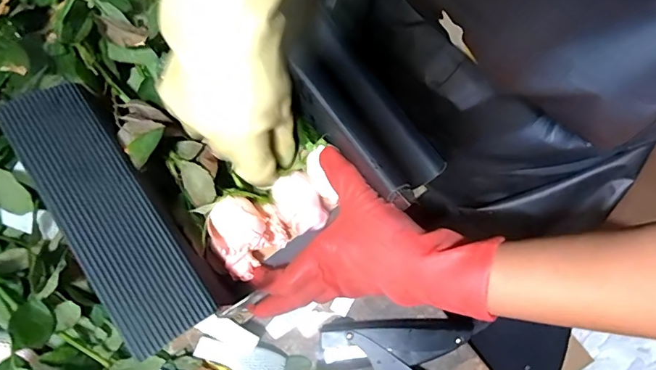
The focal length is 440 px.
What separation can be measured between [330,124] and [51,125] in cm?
20.8

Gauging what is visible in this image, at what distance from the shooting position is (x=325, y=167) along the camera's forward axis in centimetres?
36.6

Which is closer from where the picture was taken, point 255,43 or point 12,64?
point 255,43

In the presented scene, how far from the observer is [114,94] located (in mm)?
388

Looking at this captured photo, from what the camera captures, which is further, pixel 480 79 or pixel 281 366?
pixel 281 366

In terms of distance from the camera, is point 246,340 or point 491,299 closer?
point 491,299

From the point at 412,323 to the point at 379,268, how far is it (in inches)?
5.89

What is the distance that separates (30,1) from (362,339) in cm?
46.3

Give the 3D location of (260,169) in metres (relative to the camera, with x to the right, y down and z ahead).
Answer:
(-0.051, -0.012, 0.339)

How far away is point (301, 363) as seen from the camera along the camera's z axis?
452 millimetres

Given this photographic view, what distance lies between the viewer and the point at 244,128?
30.9 cm

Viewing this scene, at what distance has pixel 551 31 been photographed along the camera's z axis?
0.635 ft

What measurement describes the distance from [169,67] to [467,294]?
25.8 cm

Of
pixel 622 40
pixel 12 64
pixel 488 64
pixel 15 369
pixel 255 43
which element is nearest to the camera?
pixel 622 40

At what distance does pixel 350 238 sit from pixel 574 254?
6.08 inches

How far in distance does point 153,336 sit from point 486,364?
0.33 m

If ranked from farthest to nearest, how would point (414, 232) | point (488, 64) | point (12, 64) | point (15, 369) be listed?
point (12, 64)
point (15, 369)
point (414, 232)
point (488, 64)

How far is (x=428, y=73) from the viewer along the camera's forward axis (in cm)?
32.5

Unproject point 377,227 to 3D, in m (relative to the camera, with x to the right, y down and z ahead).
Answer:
(0.037, 0.032, 0.329)

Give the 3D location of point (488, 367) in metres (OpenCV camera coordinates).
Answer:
(0.165, 0.188, 0.446)

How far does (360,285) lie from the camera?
13.71 inches

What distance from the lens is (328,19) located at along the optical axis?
44.3 centimetres

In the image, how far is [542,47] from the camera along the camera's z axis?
0.20 metres
